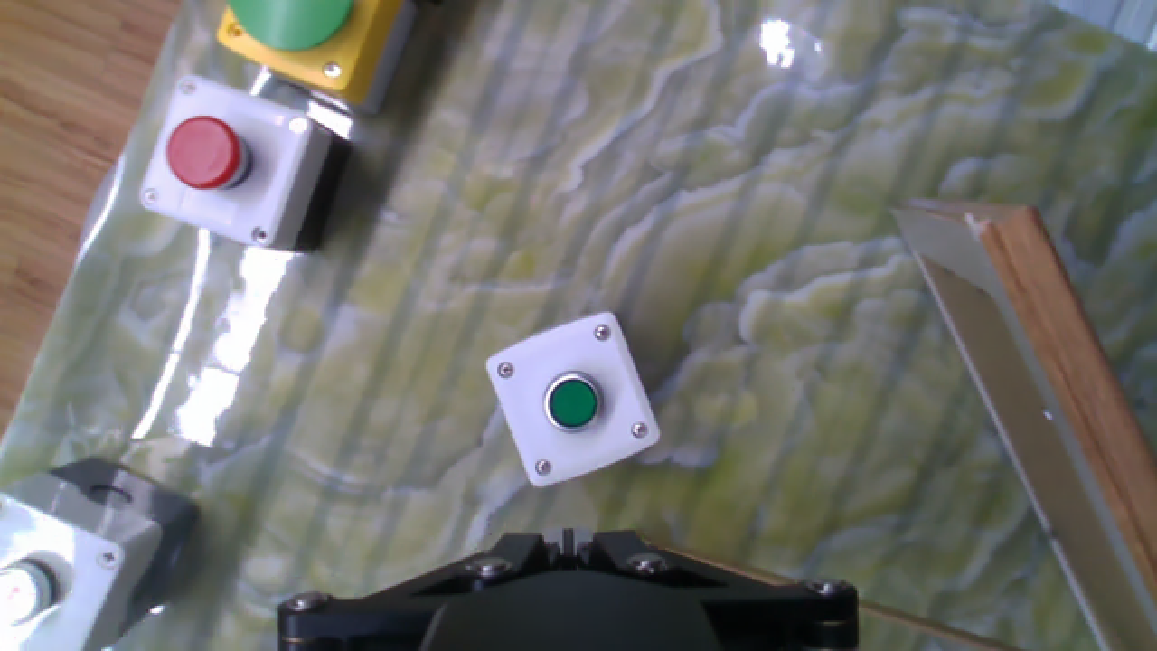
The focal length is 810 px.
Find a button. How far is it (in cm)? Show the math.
Position in the image: (206, 152)
Edges: (207, 116), (207, 188)
Size in the image = 188 - 116 = 72 px
Real size ≈ 3.4 cm
Distance = focal length · real size / size in the image = 810 · 3.4 / 72 = 38.2 cm
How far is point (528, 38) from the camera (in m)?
0.47
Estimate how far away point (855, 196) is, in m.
0.47
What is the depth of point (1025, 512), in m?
0.48
